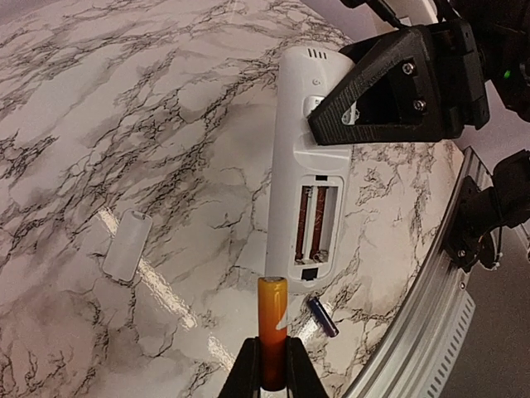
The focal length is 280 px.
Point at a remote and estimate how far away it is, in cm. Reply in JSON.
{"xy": [308, 157], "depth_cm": 13.8}
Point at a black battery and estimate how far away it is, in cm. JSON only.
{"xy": [322, 315], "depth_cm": 24.2}
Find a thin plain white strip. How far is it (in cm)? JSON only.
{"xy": [127, 243], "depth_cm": 21.6}
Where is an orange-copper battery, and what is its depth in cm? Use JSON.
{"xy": [272, 318], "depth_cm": 8.9}
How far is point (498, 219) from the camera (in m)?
0.315
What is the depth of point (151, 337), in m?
0.194
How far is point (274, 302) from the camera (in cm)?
9.0
